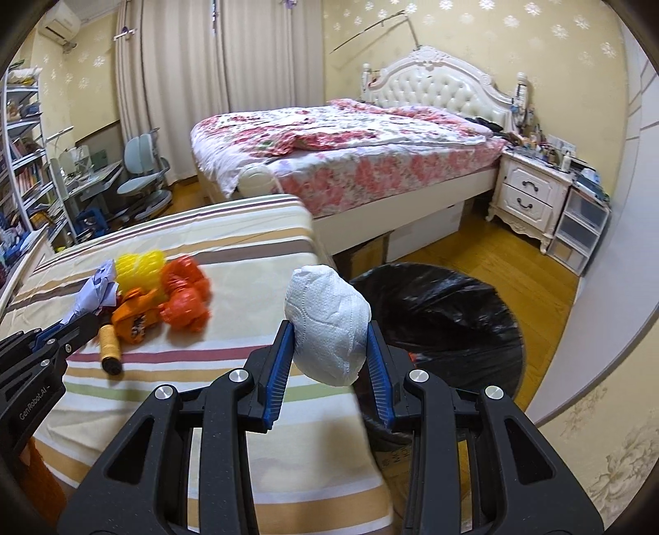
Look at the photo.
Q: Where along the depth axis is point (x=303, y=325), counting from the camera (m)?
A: 0.109
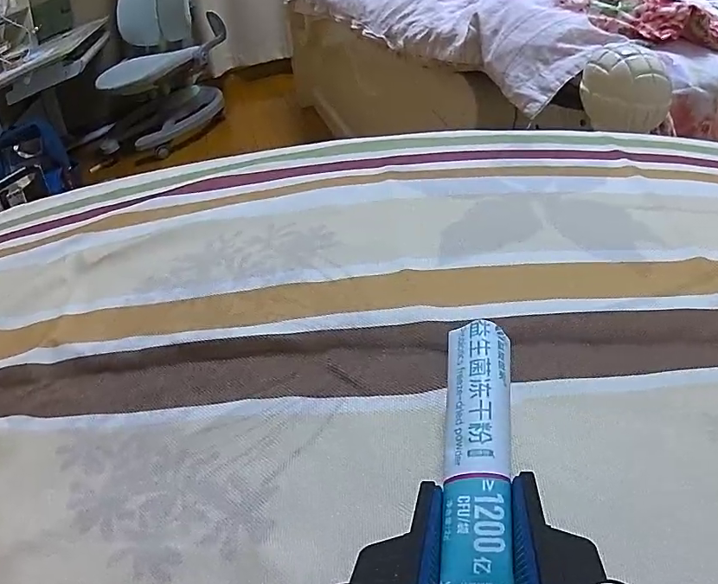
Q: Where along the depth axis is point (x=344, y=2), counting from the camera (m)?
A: 1.025
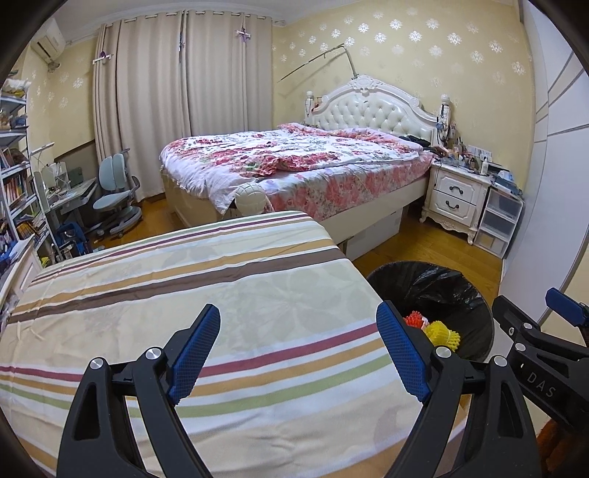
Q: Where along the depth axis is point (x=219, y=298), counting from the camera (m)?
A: 0.263
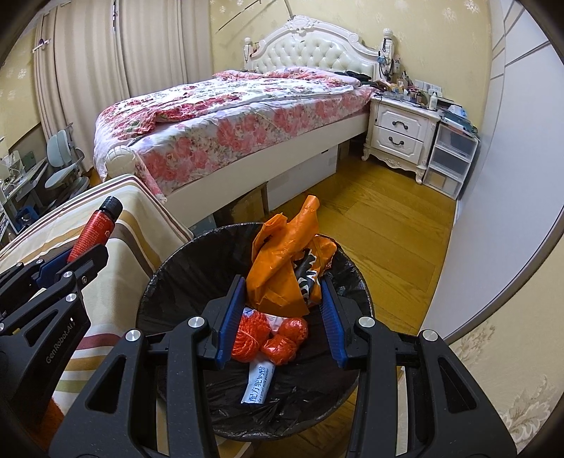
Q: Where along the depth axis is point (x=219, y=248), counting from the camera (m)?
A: 0.304
